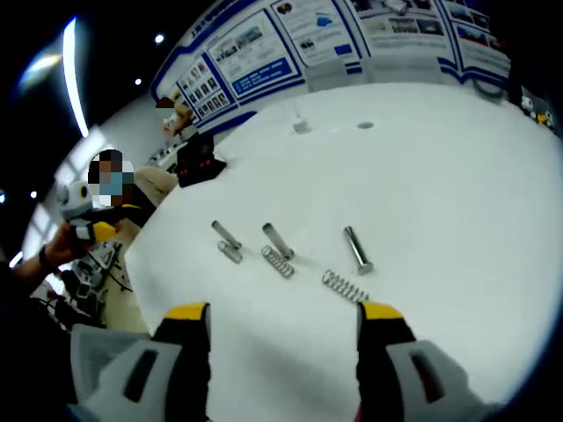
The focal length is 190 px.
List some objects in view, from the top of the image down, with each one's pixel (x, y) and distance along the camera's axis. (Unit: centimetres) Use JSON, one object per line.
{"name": "blue and white poster", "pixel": [199, 84], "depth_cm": 232.5}
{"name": "small white plastic object", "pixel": [301, 126], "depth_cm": 43.9}
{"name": "black electronic device", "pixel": [196, 162], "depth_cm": 53.4}
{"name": "metal pin", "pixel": [215, 225], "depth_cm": 23.6}
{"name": "metal pin", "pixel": [286, 251], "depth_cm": 21.5}
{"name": "metal spring", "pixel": [232, 253], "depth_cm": 25.9}
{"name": "metal spring", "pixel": [274, 258], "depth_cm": 22.7}
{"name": "metal pin", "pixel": [364, 265], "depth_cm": 16.1}
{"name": "metal spring", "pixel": [350, 292], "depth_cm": 16.3}

